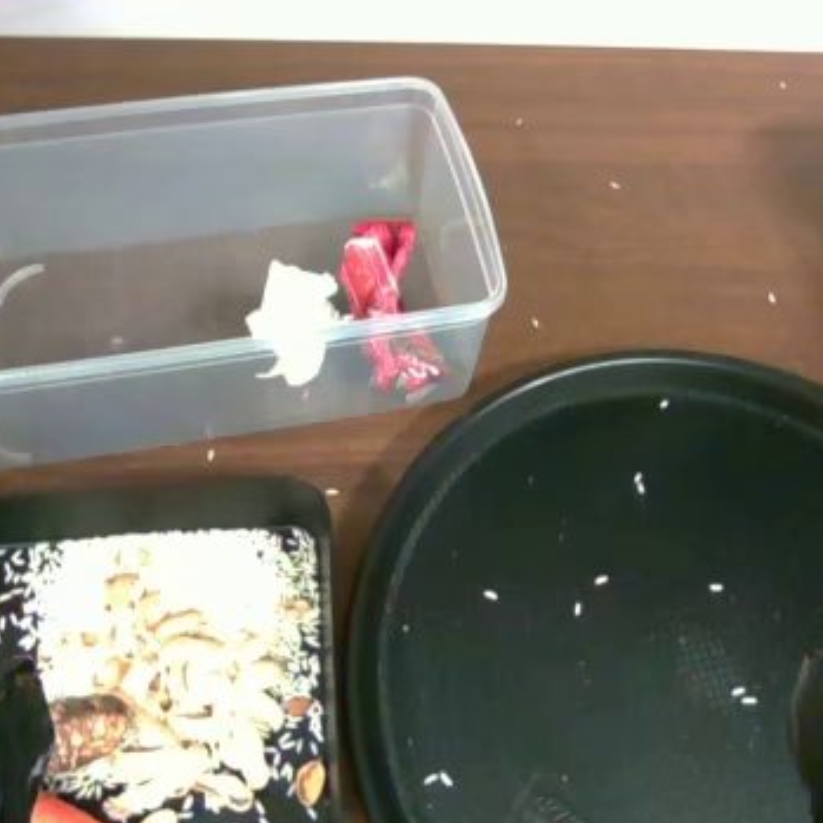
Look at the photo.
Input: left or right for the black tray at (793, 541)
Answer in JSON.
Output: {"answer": "right"}
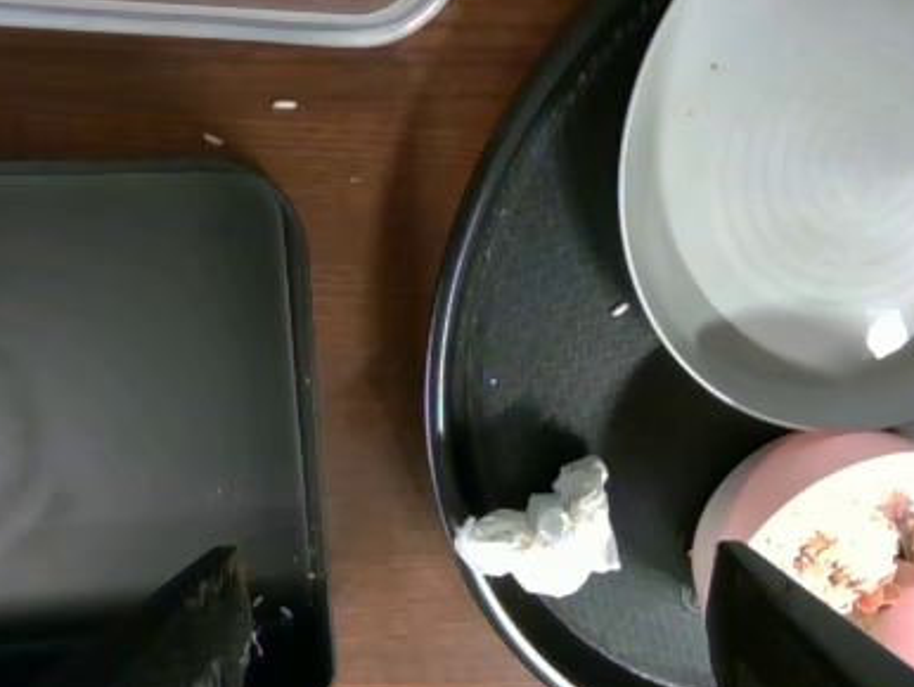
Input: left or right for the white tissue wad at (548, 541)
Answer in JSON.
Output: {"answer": "right"}
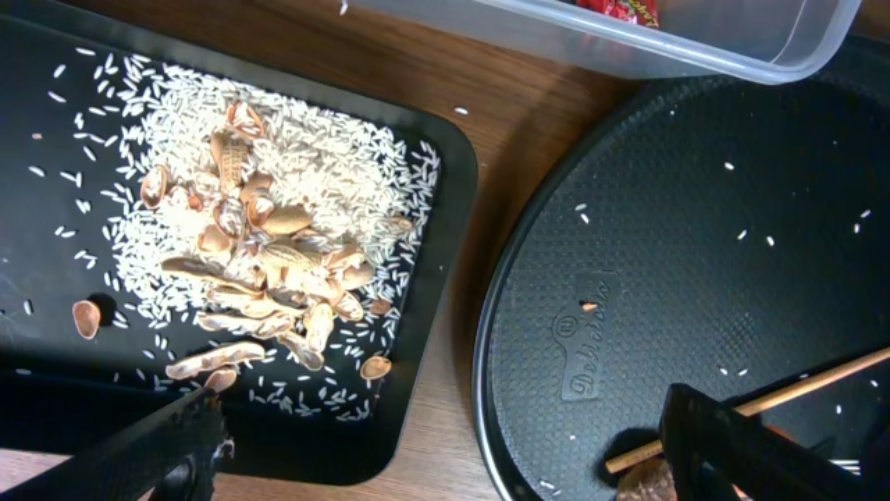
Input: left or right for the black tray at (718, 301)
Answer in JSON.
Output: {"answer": "right"}
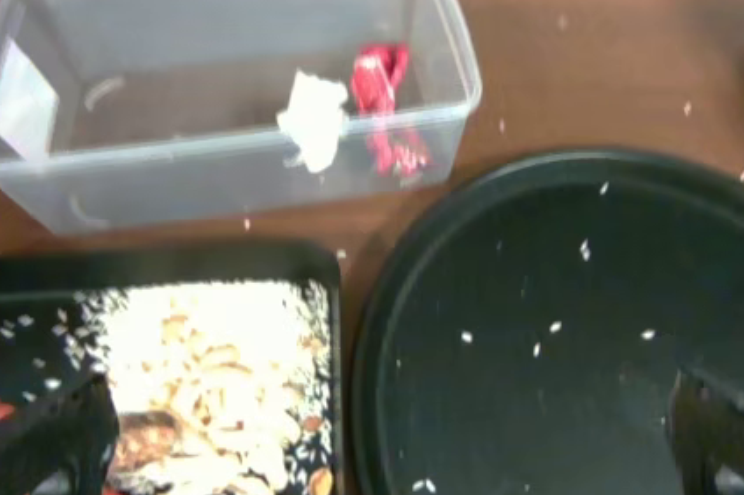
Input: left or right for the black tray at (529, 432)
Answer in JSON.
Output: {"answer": "right"}
